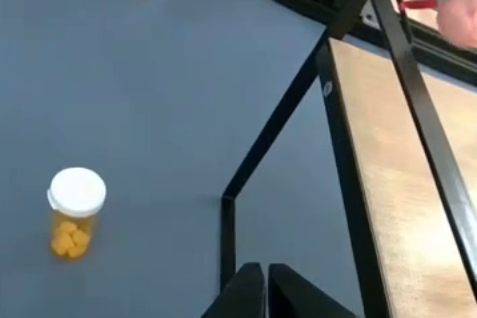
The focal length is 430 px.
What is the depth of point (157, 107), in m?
0.350
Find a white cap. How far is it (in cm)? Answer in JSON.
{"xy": [77, 188], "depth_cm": 21.4}
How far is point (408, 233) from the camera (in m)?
0.158
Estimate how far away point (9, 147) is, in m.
0.280
